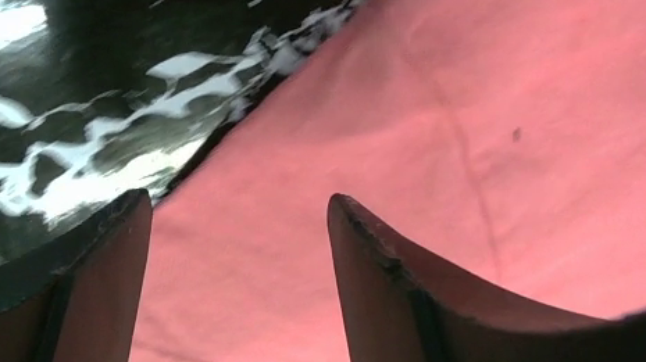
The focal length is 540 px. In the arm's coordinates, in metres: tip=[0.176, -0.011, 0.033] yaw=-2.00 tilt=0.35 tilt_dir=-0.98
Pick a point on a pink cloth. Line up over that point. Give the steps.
Pink cloth: pixel (498, 104)
Going straight down, the gripper lands at: (225, 165)
Gap right in the image: about 0.089 m
Gap up in the image: about 0.013 m
Image right, in the arm's axes = (cos(yaw), sin(yaw)) = (cos(-2.00), sin(-2.00)) = (-0.416, -0.909)
Image up, in the arm's axes = (-sin(yaw), cos(yaw)) = (0.909, -0.416)
Move = gap right * image right + gap up * image up = 0.089 * (-0.416, -0.909) + 0.013 * (0.909, -0.416) = (-0.025, -0.086) m
New position = tip + move = (0.176, -0.011) + (-0.025, -0.086) = (0.151, -0.097) m
Length of the move = sqrt((-0.025)^2 + (-0.086)^2) = 0.090 m
Lined up before moving (within 0.02 m)? 0.090 >= 0.02, so no
